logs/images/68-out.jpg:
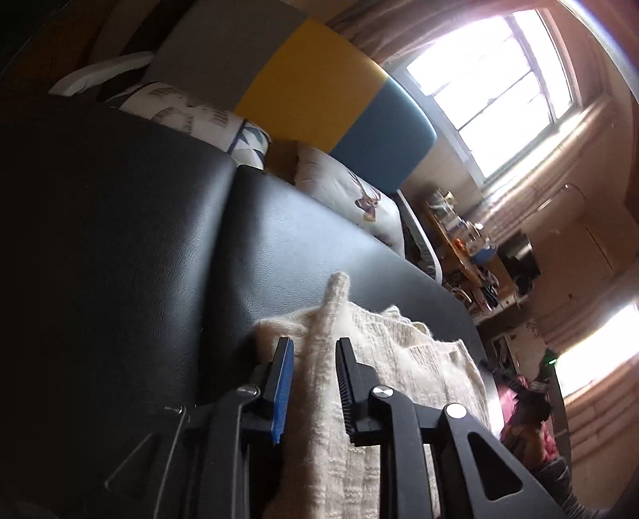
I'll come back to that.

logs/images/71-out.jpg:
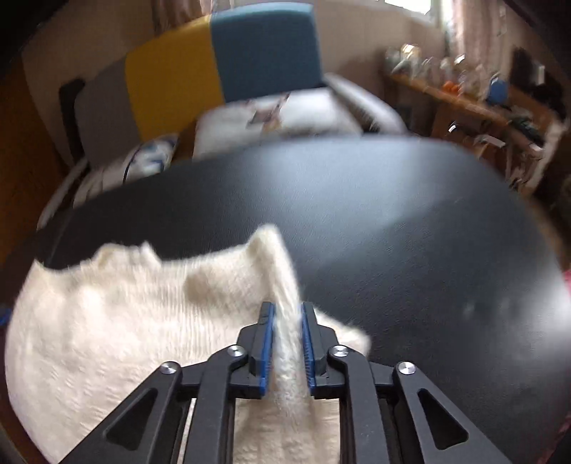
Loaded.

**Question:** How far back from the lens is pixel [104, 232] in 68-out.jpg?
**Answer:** 14.5 cm

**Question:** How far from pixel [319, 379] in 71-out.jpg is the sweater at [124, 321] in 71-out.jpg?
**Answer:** 17.9 cm

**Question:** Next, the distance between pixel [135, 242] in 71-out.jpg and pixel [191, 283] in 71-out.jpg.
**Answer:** 14.2 cm

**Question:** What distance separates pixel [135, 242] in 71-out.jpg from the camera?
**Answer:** 23.6 cm

